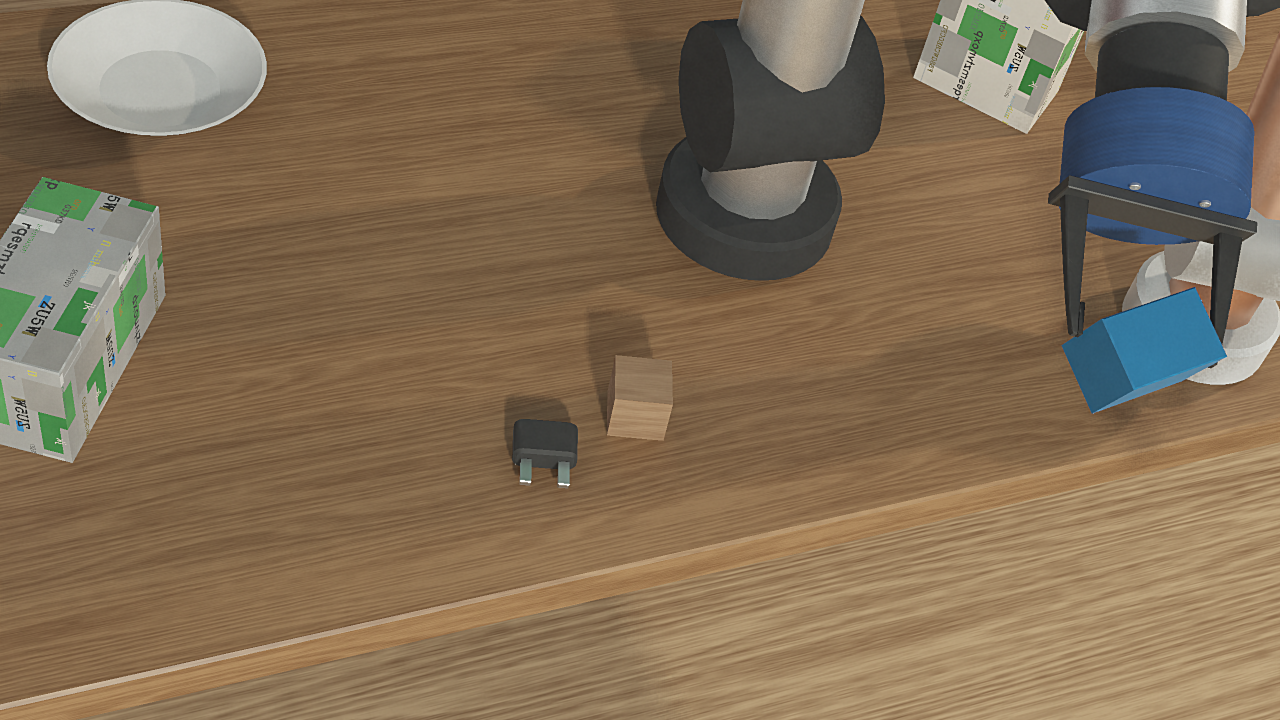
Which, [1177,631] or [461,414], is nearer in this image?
[461,414]

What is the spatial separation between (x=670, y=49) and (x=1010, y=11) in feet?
0.815

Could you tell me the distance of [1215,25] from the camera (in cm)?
77.7

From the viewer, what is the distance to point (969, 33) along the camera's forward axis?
1.251 meters

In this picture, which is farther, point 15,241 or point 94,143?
point 94,143

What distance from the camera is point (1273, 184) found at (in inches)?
41.23

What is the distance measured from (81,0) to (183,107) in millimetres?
1105

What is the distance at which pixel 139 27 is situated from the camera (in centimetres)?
118.3

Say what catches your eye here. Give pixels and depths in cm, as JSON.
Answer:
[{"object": "box", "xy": [72, 310], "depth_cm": 92.7}, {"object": "block", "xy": [1143, 349], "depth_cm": 73.4}]

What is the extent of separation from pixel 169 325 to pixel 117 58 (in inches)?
9.63

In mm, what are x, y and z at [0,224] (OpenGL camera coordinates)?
(-396, 84, -1063)

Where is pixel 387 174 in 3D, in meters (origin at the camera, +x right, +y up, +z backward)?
(-0.169, 0.124, -1.145)

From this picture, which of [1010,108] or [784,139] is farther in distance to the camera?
[1010,108]

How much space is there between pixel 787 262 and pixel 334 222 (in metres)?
0.295

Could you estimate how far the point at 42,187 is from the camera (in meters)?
0.983

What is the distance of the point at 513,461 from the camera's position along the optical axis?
0.997m

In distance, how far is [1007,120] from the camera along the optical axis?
1.280m

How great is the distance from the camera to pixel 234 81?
116.8 centimetres
